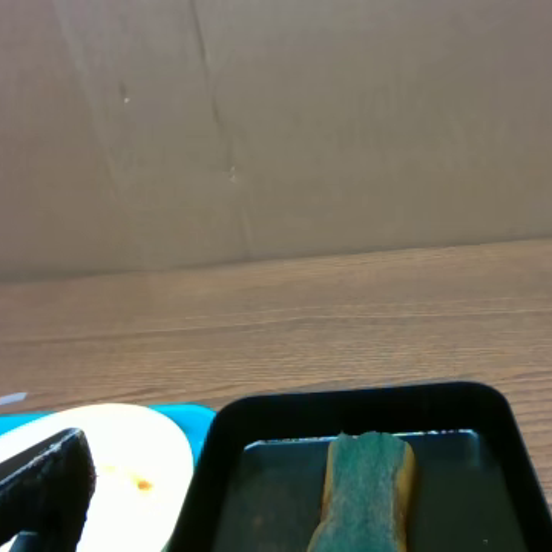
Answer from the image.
### Dragging the green-faced yellow sponge to the right in the image: toward the centre or away from the centre?
A. away from the centre
B. toward the centre
A

### If I push the green-faced yellow sponge from its left side, will it move away from the centre or toward the centre of the photo?
A. away from the centre
B. toward the centre
A

